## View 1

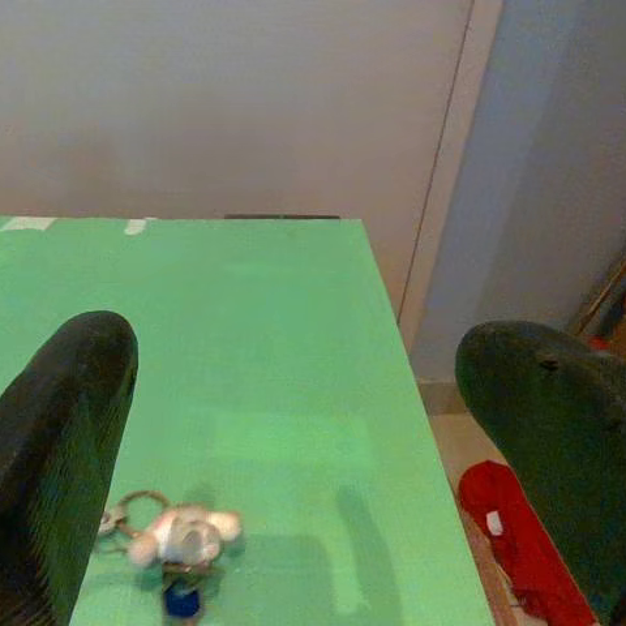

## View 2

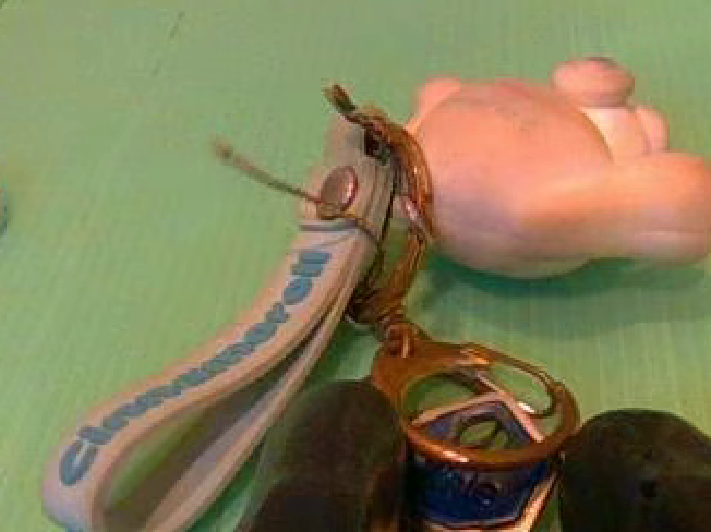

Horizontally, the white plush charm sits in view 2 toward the right.
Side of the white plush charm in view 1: left.
